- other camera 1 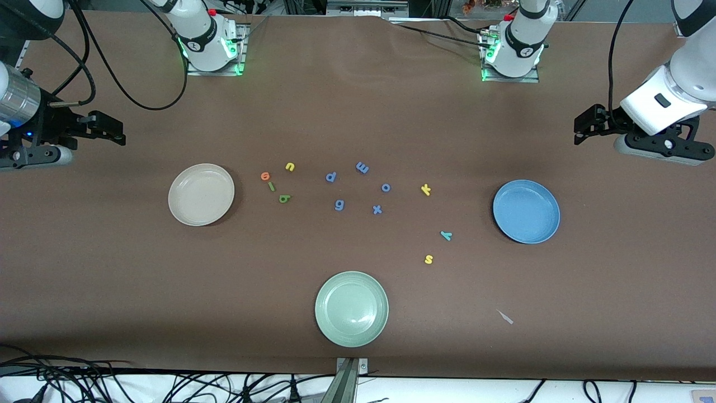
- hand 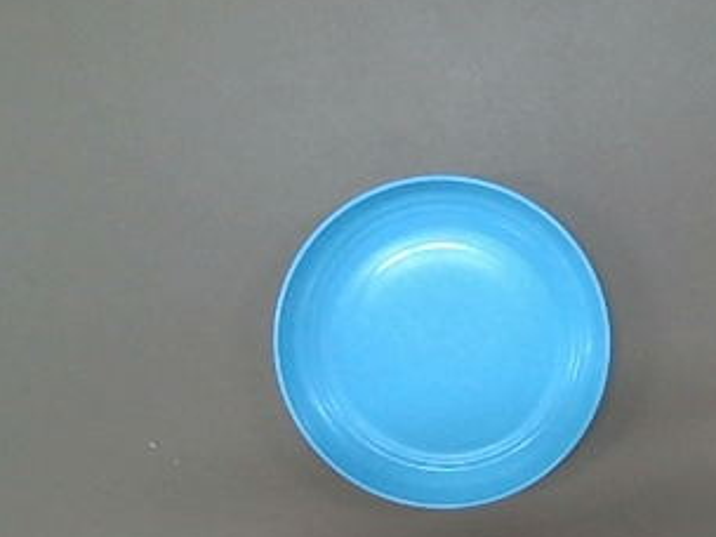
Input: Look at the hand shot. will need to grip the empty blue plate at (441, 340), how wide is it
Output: 7.8 inches.
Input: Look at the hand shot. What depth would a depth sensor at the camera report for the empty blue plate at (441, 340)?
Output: 21.7 inches.
